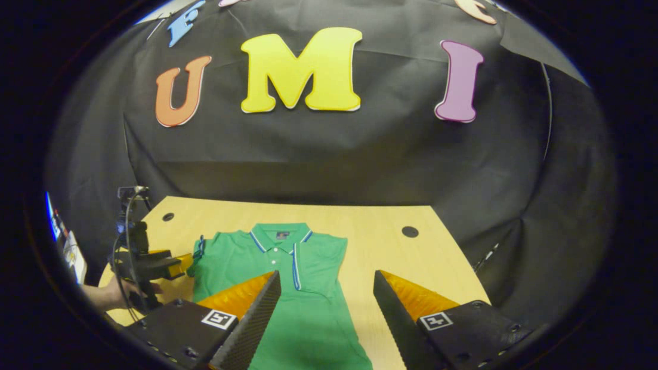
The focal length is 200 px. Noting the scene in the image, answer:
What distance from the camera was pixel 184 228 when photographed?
480 millimetres

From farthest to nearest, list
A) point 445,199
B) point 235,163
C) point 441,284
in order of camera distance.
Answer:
point 445,199 > point 235,163 > point 441,284

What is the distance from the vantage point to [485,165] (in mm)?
515

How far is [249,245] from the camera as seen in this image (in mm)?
456

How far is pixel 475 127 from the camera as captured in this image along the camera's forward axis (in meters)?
0.457

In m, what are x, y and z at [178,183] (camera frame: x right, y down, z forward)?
(-0.635, -0.014, 0.621)

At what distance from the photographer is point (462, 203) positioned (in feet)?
1.942

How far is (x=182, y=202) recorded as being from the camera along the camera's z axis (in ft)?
2.018

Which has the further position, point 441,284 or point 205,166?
point 205,166

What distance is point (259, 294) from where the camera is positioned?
0.096 m

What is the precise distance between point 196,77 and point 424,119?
0.745 m

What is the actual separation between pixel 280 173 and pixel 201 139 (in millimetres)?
312

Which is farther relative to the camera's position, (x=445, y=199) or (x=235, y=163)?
(x=445, y=199)

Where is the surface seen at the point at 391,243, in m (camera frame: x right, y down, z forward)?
(0.174, 0.184, 0.495)

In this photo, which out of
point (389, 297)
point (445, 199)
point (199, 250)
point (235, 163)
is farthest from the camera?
point (445, 199)

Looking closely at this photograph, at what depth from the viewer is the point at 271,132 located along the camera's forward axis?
513 millimetres

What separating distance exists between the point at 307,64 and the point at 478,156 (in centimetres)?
63.5

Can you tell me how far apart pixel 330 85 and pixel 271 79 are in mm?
166

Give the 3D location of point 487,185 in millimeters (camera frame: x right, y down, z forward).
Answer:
(583, -5, 524)

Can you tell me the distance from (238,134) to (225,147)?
7.0cm

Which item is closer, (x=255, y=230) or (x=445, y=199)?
(x=255, y=230)

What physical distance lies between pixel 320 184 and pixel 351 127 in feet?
0.735

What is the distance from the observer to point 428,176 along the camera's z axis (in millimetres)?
583
